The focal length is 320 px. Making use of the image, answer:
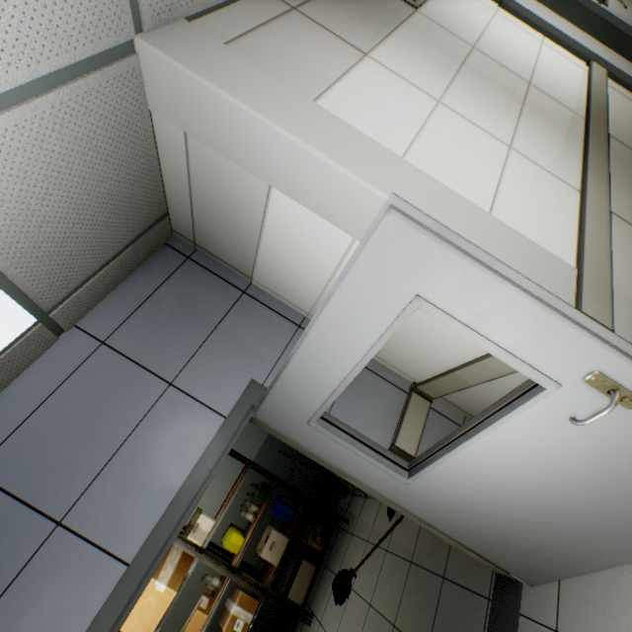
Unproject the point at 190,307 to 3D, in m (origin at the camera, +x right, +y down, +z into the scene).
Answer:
(-0.88, -0.06, 2.21)

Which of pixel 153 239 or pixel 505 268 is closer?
pixel 505 268

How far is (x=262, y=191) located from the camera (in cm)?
165

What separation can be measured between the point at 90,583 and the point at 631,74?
5.51 metres

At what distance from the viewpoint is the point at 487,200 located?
1564 mm

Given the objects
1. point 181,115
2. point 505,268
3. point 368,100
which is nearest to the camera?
point 505,268

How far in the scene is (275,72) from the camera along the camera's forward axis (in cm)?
152

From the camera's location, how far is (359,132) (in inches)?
57.1

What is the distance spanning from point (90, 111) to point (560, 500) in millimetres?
2748

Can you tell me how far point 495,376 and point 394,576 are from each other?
2610 millimetres

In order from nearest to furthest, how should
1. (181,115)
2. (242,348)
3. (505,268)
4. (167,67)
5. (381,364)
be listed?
(505,268) → (167,67) → (181,115) → (242,348) → (381,364)

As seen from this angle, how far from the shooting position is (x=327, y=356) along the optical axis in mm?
1524

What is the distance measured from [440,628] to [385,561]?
1067 mm

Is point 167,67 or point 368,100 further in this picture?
point 368,100

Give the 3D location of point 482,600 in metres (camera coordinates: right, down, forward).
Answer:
(1.17, 2.00, 2.22)

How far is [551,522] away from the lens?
1638 mm

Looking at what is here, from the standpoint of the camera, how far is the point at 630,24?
385 centimetres

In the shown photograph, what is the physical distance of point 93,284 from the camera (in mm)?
1900

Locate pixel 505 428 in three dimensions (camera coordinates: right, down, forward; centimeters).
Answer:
(85, 51, 143)

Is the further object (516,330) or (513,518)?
(513,518)

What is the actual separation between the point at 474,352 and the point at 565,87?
2.43m

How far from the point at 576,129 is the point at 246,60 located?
2318mm

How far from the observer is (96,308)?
2033mm
